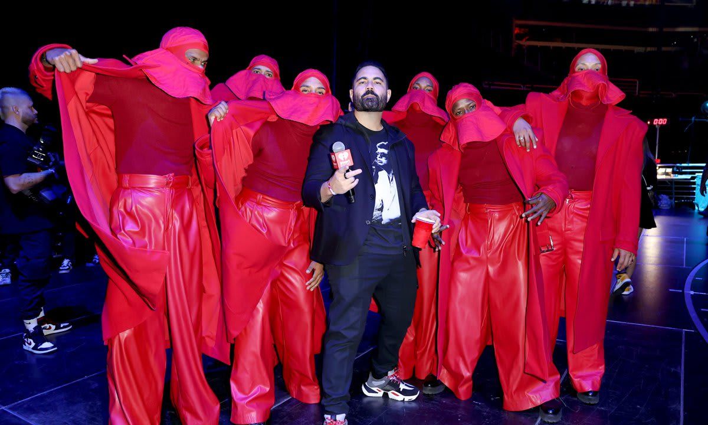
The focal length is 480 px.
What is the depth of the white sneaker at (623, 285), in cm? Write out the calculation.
Edge pixels: (623, 272), (623, 295)
Real size parallel to the image plane ≈ 24.9 cm
Apparent size = 295 − 272 = 23 px
Distance from the camera = focal length × real size / apparent size = 480 × 24.9 / 23 = 519.7 cm
